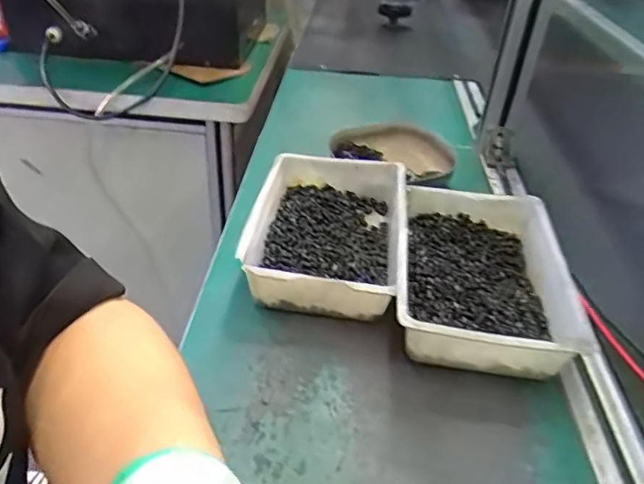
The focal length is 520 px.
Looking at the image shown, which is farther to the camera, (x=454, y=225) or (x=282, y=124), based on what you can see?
(x=282, y=124)

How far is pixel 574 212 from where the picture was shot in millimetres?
692

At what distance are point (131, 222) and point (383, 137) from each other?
0.438 metres

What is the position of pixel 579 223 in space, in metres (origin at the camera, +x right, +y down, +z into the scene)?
(0.348, -0.025, 0.693)

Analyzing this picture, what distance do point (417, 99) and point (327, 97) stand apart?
15.9cm

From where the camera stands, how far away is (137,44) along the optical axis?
932 millimetres

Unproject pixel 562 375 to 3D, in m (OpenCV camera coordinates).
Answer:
(0.180, 0.100, 0.386)

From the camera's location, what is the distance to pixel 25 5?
81.9cm

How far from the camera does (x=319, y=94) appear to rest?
35.43 inches

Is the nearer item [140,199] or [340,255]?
[340,255]

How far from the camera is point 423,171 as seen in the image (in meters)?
0.646

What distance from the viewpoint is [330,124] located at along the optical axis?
90.4cm

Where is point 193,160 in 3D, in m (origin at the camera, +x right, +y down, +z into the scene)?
(-0.211, -0.134, 0.847)

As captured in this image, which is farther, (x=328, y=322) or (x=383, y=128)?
(x=383, y=128)

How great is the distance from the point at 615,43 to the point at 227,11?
880 mm

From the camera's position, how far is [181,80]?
2.637ft

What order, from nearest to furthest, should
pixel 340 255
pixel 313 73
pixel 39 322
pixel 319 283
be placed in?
pixel 39 322, pixel 319 283, pixel 340 255, pixel 313 73

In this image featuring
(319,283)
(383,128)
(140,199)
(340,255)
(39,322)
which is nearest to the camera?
(39,322)

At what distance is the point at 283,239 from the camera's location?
48.4 centimetres

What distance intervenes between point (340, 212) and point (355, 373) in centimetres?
19.3

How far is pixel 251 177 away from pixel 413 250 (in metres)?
0.551

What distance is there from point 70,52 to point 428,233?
695 mm

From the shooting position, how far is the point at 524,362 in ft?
1.233
